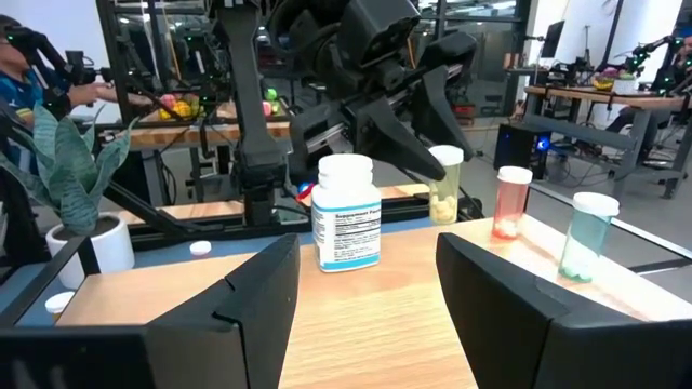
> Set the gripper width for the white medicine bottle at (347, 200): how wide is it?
2.0 inches
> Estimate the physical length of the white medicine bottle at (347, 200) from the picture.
3.5 inches
